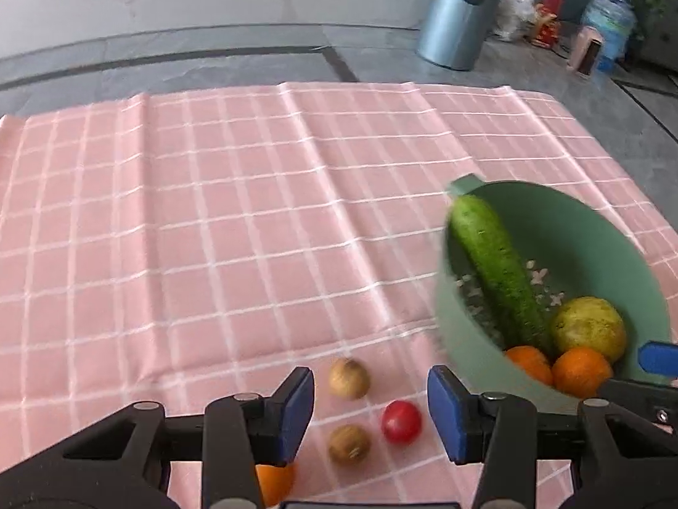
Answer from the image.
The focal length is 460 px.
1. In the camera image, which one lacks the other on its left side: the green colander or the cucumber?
The cucumber.
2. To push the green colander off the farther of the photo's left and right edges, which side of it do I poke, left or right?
Right.
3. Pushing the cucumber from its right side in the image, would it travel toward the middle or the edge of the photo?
The middle.
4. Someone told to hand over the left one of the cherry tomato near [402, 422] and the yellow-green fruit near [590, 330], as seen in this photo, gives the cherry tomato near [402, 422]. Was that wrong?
No.
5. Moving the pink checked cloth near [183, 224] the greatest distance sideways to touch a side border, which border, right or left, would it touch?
Right.
